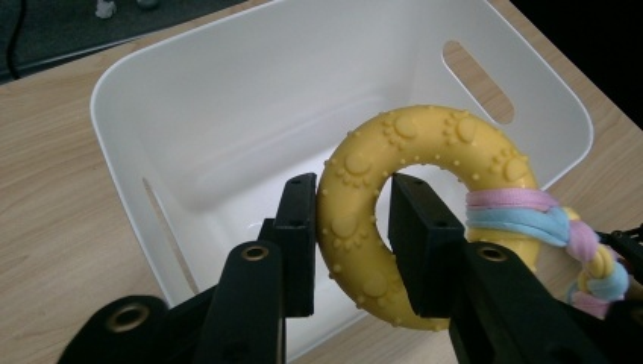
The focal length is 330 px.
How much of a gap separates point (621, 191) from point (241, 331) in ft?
1.521

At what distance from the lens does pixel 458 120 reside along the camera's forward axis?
0.083 metres

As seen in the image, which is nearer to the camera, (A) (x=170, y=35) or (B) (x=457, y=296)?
(B) (x=457, y=296)

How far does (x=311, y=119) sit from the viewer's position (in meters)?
0.332

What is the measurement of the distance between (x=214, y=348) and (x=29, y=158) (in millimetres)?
360

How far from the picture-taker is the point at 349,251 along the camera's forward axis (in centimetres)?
8.1

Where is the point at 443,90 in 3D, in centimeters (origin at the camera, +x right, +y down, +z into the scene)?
(11.0, -8.3, 29.6)

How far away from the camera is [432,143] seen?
83 millimetres

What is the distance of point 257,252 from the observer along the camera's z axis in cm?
7.0

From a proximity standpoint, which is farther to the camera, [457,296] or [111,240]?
[111,240]

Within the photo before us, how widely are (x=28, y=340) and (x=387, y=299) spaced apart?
30.7 centimetres

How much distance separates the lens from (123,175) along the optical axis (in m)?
0.165

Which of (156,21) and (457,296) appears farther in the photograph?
(156,21)

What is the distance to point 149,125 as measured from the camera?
0.708 feet

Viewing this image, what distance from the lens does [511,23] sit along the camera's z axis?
1.434 ft

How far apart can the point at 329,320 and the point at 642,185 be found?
382 mm

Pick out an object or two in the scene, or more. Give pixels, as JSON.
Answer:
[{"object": "pastel braided rope", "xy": [560, 234]}]

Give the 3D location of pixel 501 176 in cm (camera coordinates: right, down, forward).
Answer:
(4.5, -0.1, 8.1)
